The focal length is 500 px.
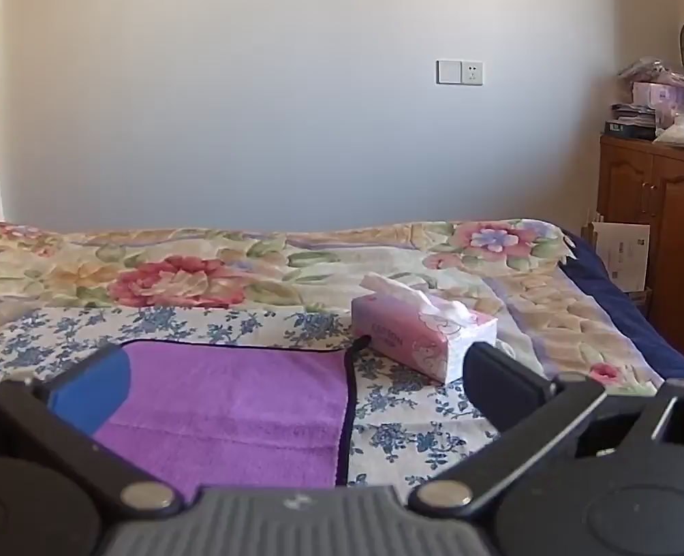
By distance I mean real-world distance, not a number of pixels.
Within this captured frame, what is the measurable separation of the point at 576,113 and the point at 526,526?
6.498ft

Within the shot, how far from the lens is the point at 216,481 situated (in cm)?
36.2

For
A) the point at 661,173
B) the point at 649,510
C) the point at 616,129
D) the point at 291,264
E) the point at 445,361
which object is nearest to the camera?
the point at 649,510

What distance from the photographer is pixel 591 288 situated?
0.825 meters

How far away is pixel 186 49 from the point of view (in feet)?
5.419

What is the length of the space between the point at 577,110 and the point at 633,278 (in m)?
0.677

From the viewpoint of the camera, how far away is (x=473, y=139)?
1.754 m

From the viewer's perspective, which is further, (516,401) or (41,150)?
(41,150)

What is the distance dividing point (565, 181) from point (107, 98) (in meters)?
1.804

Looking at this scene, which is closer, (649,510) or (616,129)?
(649,510)

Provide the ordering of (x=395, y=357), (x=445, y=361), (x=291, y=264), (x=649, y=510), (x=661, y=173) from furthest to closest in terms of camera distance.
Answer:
1. (x=661, y=173)
2. (x=291, y=264)
3. (x=395, y=357)
4. (x=445, y=361)
5. (x=649, y=510)

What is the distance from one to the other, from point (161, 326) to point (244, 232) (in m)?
0.473

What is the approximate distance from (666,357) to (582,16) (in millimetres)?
1550

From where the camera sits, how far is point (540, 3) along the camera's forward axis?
5.184ft

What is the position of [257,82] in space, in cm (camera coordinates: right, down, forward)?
(-29.9, -70.1, 169.7)

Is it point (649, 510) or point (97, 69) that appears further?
point (97, 69)

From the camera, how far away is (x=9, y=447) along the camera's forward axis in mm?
70

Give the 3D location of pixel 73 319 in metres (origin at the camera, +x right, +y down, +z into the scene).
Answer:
(-0.382, 0.067, 0.651)

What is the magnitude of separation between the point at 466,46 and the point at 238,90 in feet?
2.784

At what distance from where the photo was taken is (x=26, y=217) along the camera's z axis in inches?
73.51

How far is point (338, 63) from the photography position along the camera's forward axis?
1.675m

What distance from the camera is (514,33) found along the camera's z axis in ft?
5.325

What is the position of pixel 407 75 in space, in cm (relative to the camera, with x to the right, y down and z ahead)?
(24.1, -71.2, 168.6)
